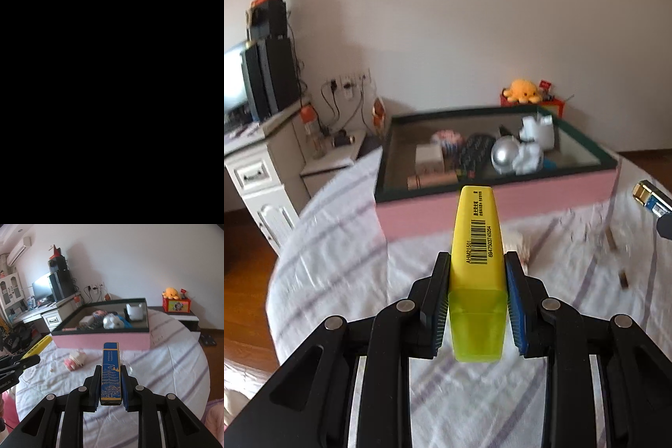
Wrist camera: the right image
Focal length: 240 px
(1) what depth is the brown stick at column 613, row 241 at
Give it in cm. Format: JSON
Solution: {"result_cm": 21.3}
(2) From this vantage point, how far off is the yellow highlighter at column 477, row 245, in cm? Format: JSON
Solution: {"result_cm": 11.2}
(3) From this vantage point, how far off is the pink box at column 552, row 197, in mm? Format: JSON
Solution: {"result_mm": 256}
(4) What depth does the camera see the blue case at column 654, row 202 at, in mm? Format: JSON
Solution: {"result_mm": 150}
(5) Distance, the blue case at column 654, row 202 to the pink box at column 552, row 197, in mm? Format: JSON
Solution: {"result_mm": 119}
